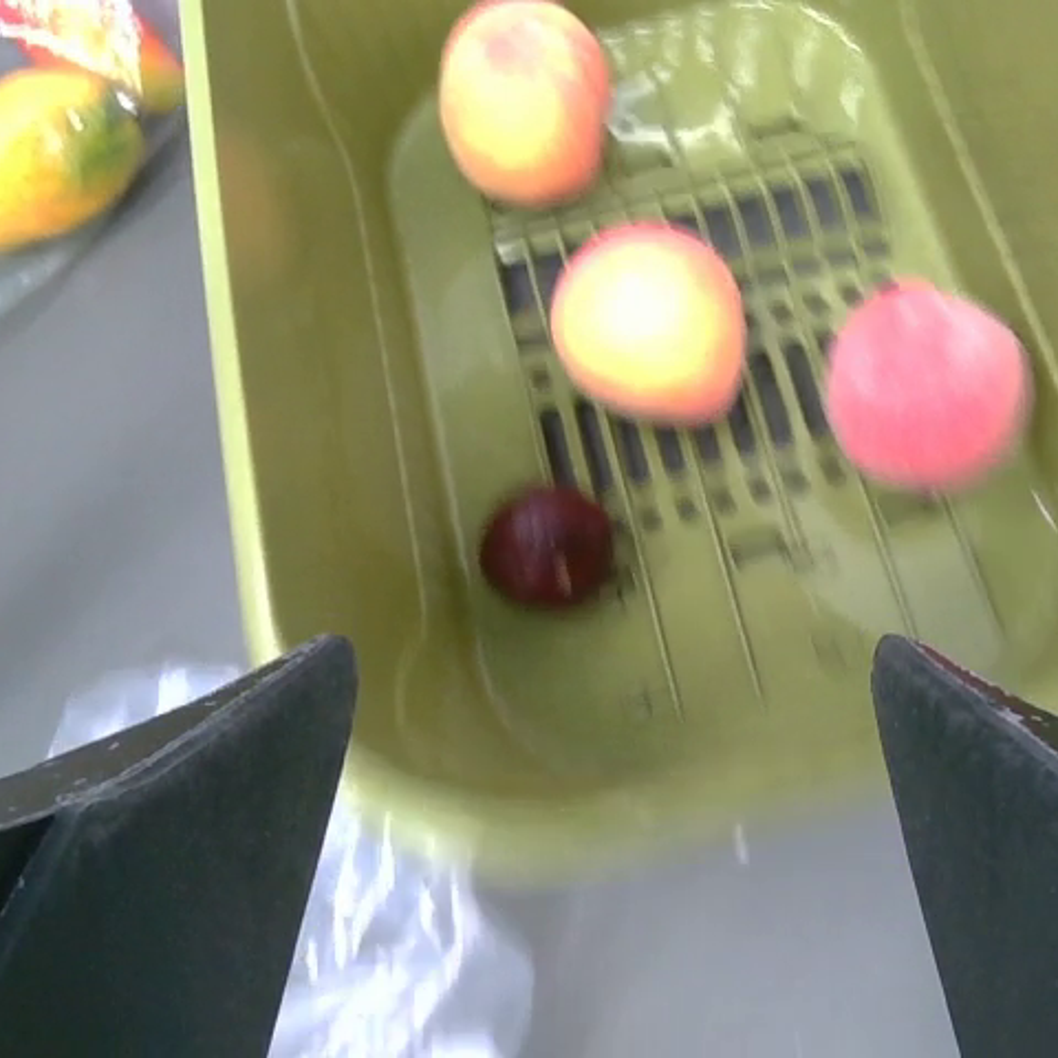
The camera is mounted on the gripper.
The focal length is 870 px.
What's the peach at [646, 303]'s width, in cm?

7.4

